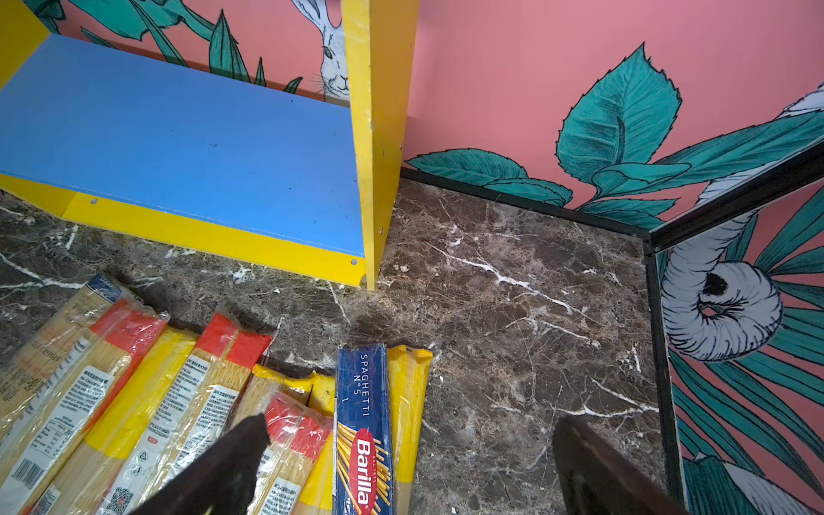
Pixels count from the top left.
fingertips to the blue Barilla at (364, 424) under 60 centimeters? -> Yes.
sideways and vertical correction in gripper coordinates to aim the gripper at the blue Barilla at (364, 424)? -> Left 5.6 centimeters, then down 23.3 centimeters.
